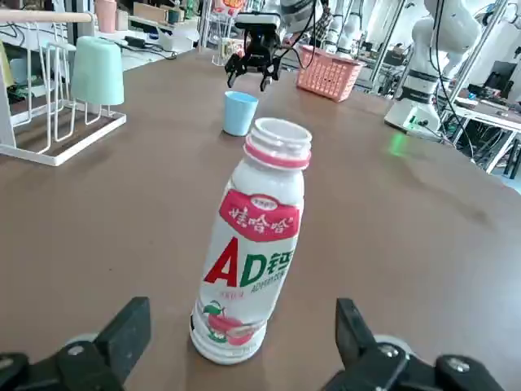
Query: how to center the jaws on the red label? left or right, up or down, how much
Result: That's 0.5 cm to the right and 3.6 cm up.
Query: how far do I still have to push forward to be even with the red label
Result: Close to 3.9 cm.
